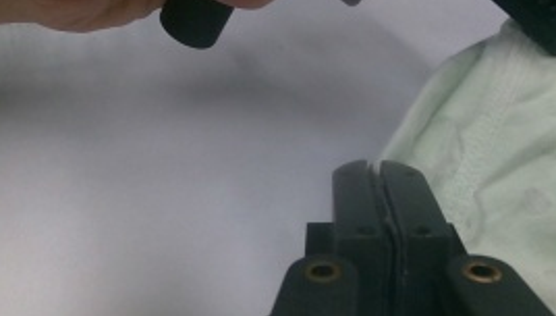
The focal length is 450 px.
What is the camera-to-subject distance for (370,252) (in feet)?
0.252

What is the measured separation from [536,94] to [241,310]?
0.112 meters

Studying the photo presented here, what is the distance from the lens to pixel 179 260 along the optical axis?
164 millimetres

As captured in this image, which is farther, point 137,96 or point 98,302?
point 137,96

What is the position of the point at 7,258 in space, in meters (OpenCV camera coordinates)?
(-0.098, 0.037, 0.177)

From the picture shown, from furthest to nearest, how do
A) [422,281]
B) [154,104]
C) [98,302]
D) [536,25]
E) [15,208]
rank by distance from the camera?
[154,104] → [15,208] → [98,302] → [536,25] → [422,281]

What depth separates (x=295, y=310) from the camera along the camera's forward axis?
6.1cm

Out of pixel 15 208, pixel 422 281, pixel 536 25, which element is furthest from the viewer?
pixel 15 208

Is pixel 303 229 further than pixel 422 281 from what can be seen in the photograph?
Yes

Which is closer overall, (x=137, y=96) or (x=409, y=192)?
(x=409, y=192)

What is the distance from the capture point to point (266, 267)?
0.512 ft

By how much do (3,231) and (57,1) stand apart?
0.297 ft

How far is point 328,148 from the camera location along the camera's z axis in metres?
0.182

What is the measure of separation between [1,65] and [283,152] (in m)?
0.161

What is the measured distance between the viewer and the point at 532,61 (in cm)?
12.6

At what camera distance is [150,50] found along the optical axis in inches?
9.29

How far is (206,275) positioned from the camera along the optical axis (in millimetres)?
159

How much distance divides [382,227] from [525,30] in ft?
0.276

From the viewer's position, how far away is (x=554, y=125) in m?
0.114

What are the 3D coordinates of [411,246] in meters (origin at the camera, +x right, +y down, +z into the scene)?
(0.023, 0.015, 0.074)

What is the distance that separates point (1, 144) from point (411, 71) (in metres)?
0.185

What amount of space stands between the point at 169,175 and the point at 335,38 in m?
0.103

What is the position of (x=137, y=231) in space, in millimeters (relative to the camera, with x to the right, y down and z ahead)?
(-51, 27, 174)
